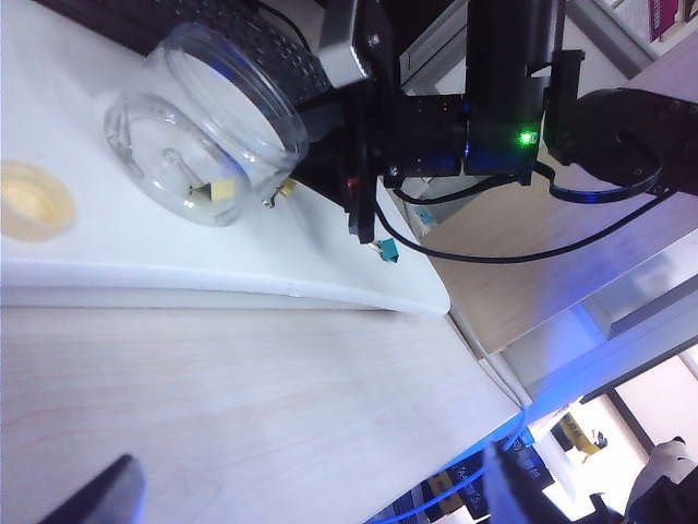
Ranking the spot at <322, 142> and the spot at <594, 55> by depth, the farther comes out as the spot at <594, 55>.
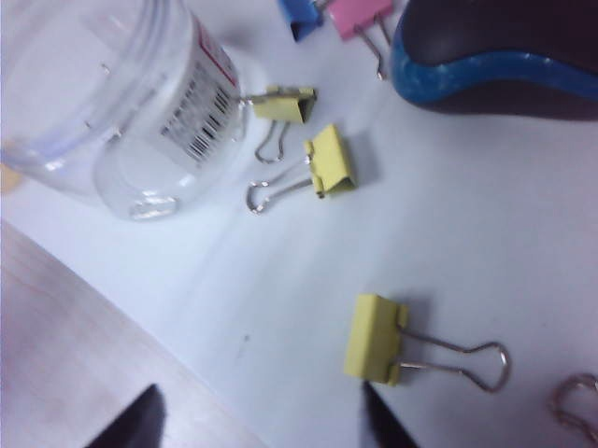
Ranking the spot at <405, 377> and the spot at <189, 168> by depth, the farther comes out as the spot at <189, 168>.
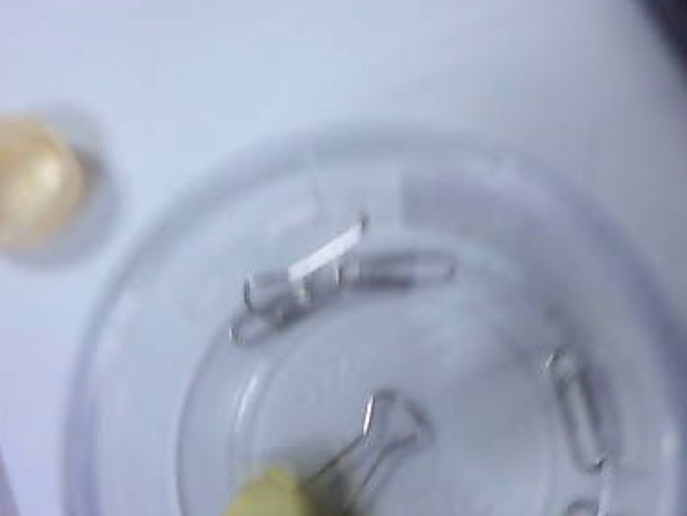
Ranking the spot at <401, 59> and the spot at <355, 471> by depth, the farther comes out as the spot at <401, 59>.
